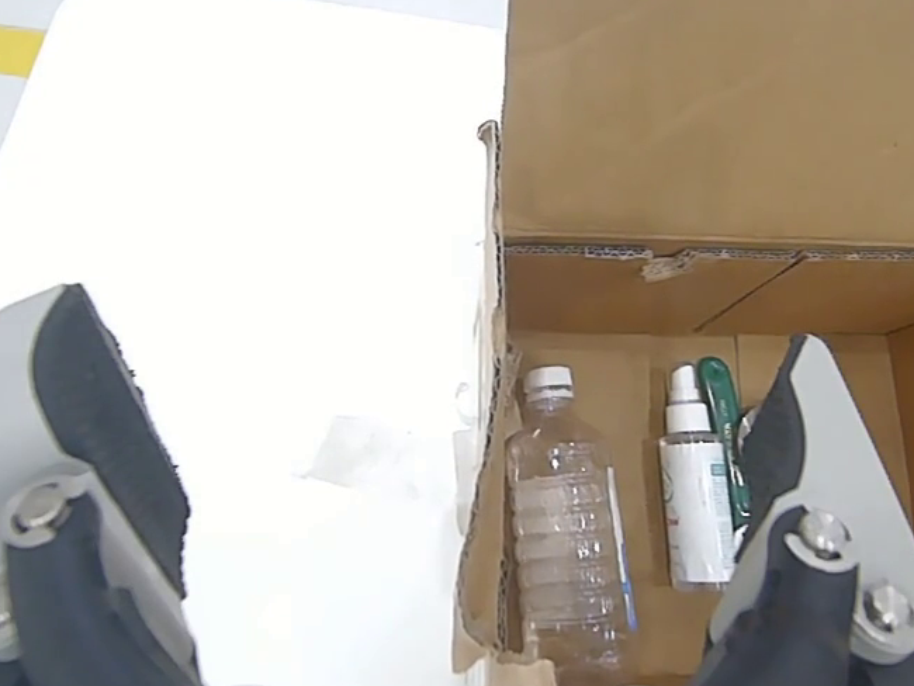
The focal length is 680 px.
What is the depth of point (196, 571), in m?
0.427
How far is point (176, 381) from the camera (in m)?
0.457
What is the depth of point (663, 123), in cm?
28.8
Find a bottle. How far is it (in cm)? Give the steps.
Position in the image: (692, 464)
Endpoints: (685, 364), (704, 586)
Apparent size = sqrt((704 - 685)^2 + (586 - 364)^2) = 223 px
True size ≈ 13.7 cm
Depth = focal length * true size / apparent size = 680 * 13.7 / 223 = 41.8 cm
